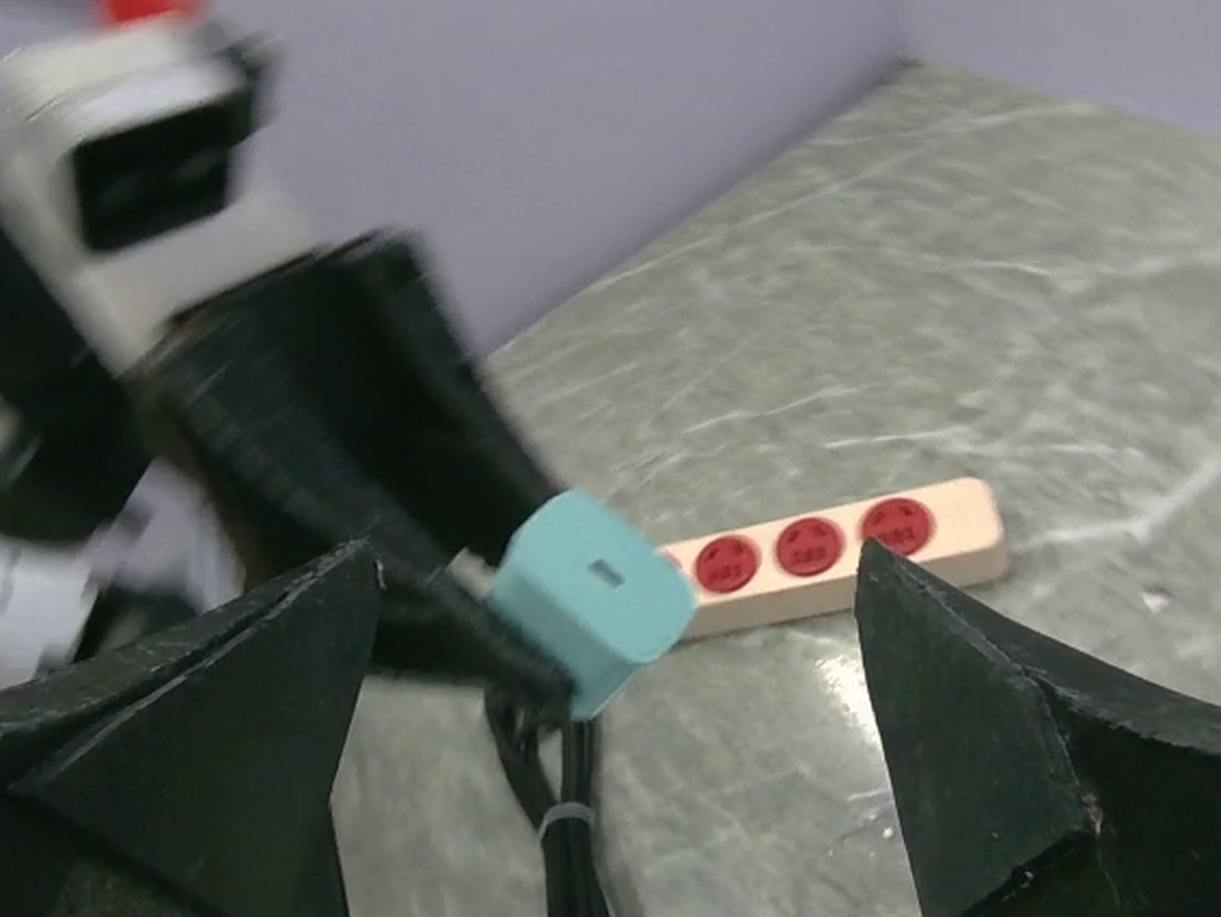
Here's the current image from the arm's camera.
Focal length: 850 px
<question>Which way, right or left in the camera view, would the power strip need to slide to close the horizontal gap with the teal charger plug?</question>
<answer>Left.</answer>
<question>A cursor meant for the teal charger plug was placed on the power strip by mistake. Which direction, as seen in this photo, corrects it: right or left?</question>
<answer>Left.</answer>
<question>If two balls were rolled at equal speed straight from the camera, one to the teal charger plug and one to the power strip, which object would be hit first, the power strip or the teal charger plug?</question>
<answer>The teal charger plug.</answer>
